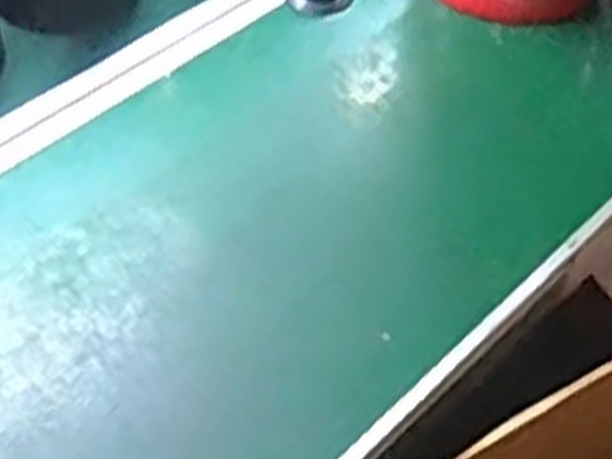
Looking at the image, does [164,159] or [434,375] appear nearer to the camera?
[434,375]

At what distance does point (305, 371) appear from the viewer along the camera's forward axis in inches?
27.00

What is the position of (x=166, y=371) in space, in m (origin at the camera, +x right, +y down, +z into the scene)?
(-0.086, 0.087, 0.685)

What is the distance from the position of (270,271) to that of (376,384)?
0.108 m

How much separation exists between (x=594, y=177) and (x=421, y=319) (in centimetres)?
18.9

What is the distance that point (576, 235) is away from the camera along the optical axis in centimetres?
77.0

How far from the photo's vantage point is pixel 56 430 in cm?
65.1

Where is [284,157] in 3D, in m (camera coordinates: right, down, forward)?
(-0.015, -0.052, 0.802)

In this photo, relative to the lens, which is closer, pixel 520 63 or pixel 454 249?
pixel 454 249

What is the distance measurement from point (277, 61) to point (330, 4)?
8.5 cm

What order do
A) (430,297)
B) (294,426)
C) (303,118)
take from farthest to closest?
(303,118) → (430,297) → (294,426)

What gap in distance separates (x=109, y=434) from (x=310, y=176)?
0.793 ft

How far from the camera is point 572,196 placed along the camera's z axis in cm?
79.1

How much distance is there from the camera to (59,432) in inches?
25.64

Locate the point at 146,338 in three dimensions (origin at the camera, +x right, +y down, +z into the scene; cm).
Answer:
(-10.0, 6.8, 69.6)

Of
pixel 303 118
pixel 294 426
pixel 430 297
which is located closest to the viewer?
pixel 294 426

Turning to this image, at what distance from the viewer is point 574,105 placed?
33.80 inches

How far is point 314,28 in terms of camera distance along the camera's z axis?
895mm

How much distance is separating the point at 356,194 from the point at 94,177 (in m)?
0.184

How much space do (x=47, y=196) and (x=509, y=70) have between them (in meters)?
0.378

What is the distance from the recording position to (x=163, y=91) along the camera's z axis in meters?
0.839

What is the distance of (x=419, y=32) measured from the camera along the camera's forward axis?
91.1 centimetres
